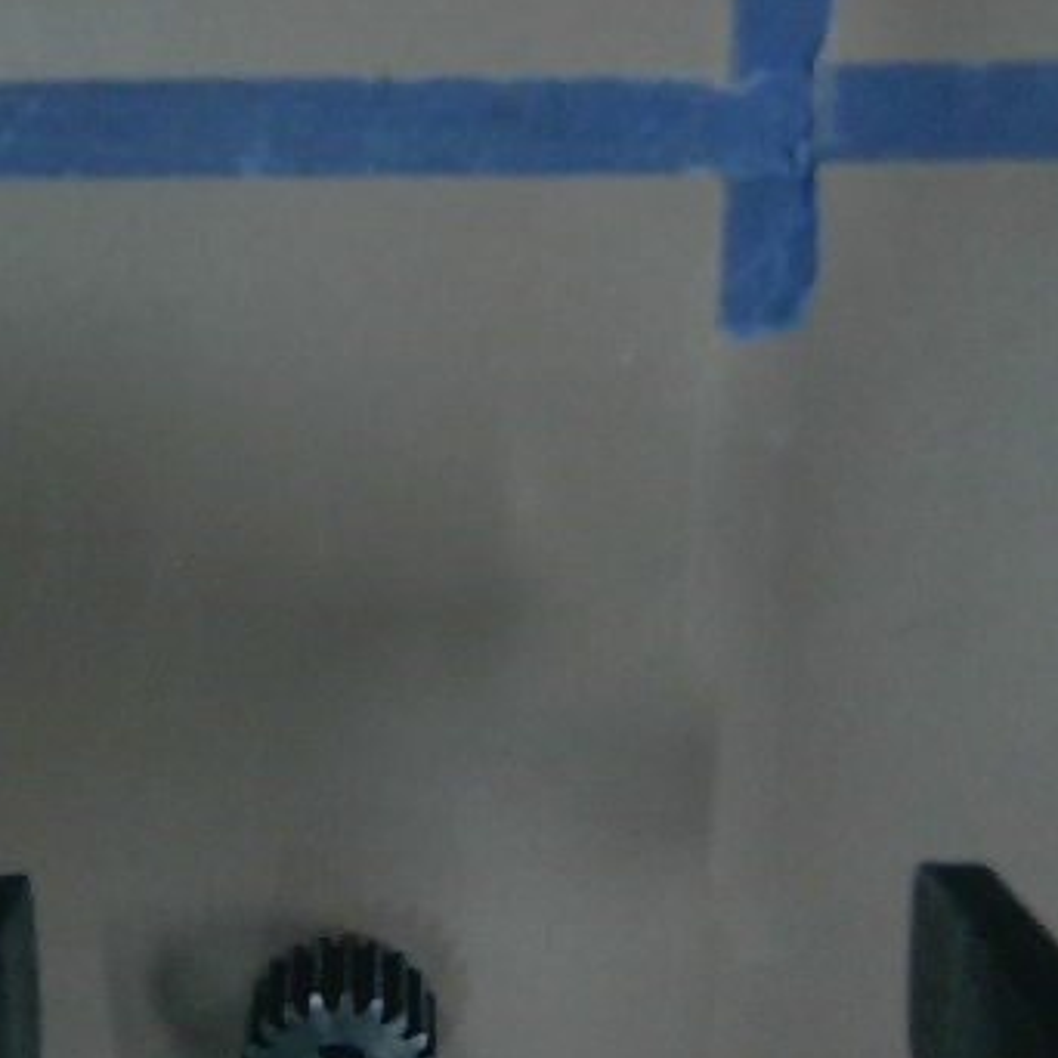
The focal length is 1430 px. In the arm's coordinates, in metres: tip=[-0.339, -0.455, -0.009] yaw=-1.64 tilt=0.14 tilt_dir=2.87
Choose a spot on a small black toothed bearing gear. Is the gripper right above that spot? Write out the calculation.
Small black toothed bearing gear: at (338, 1028)
Spot straight below the gripper: (462, 896)
Gap right in the image ≈ -0.014 m
Gap up in the image ≈ -0.017 m
Image right, in the arm's axes = (cos(yaw), sin(yaw)) = (cos(-1.64), sin(-1.64)) = (-0.069, -0.998)
Image up, in the arm's axes = (-sin(yaw), cos(yaw)) = (0.998, -0.069)
Move = gap right * image right + gap up * image up = -0.014 * (-0.069, -0.998) + (-0.017) * (0.998, -0.069) = (-0.016, 0.015) m
Goal = tip + move = (-0.339, -0.455) + (-0.016, 0.015) = (-0.355, -0.440) m
Length of the move = sqrt((-0.016)^2 + 0.015^2) = 0.022 m
Lined up (within 0.02 m)? 0.022 >= 0.02, so no
